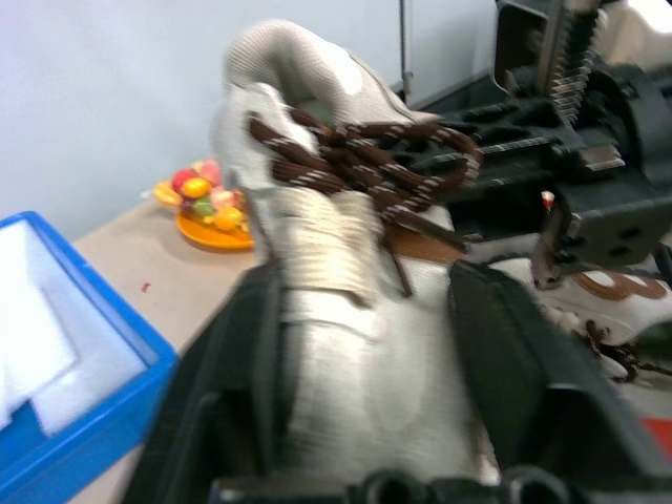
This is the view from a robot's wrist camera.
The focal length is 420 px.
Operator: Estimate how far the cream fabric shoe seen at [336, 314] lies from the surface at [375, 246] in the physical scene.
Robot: 2.5cm.
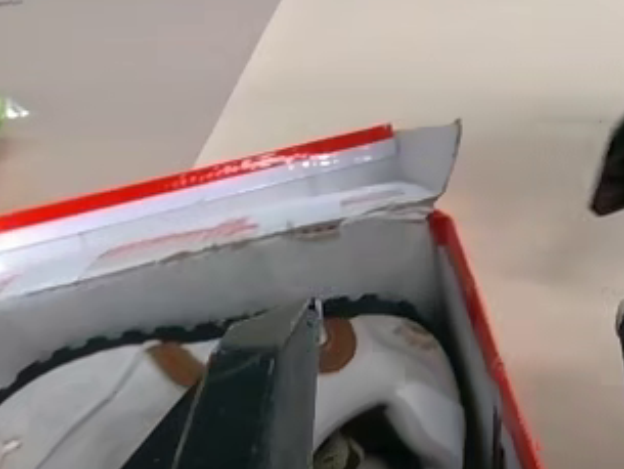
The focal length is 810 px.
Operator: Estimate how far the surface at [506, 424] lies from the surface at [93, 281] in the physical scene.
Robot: 13.1cm.
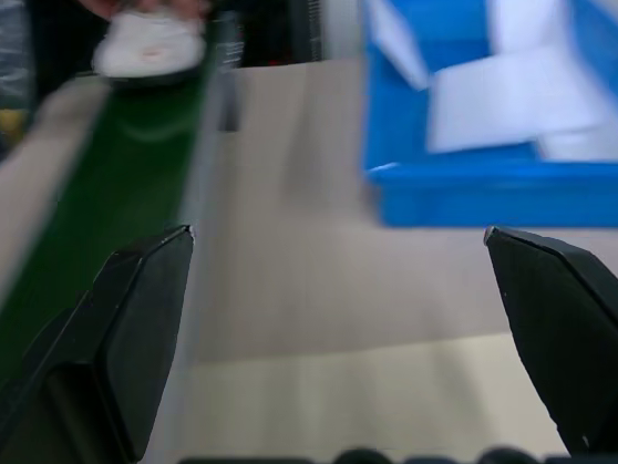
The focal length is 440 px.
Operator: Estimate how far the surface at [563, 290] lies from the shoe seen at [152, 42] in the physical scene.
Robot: 31.8cm.
